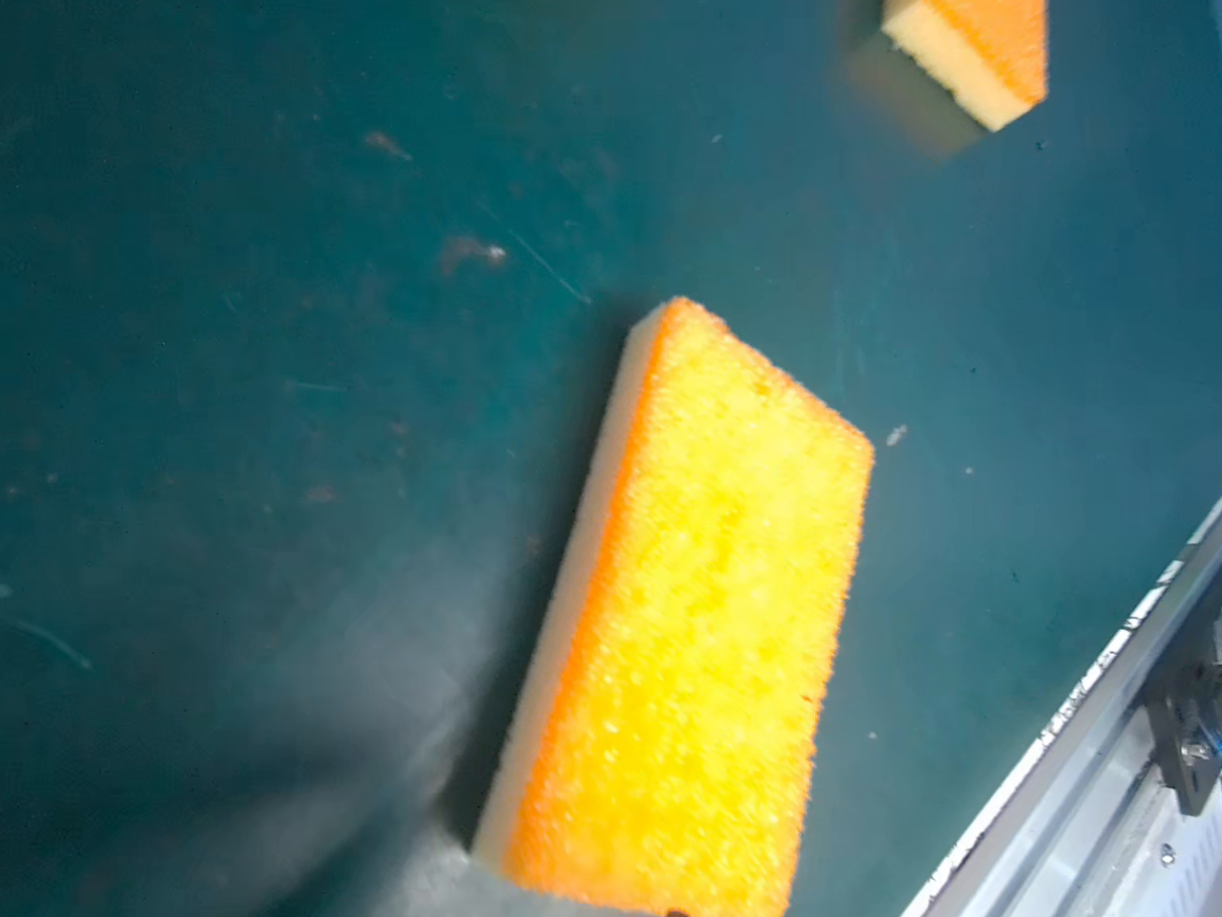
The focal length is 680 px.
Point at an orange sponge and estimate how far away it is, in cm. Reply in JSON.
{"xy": [650, 786], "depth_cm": 13.1}
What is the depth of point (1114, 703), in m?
0.302
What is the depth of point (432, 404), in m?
0.131
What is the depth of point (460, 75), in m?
0.138
